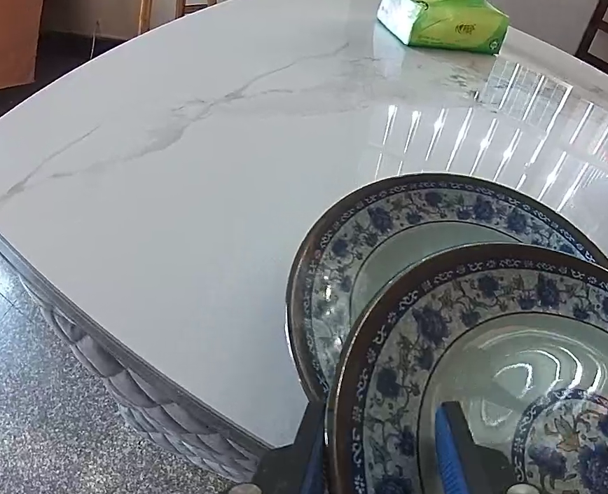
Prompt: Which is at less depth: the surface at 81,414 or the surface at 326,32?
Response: the surface at 326,32

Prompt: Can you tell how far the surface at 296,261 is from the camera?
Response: 19.7 centimetres

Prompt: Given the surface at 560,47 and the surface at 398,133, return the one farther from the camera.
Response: the surface at 560,47

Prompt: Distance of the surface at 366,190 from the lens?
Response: 23.3 centimetres

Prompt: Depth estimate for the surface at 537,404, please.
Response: 12.9 centimetres

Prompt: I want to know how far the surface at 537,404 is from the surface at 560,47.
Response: 121.4 centimetres

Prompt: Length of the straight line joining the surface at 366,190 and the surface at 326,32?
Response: 30.9 centimetres

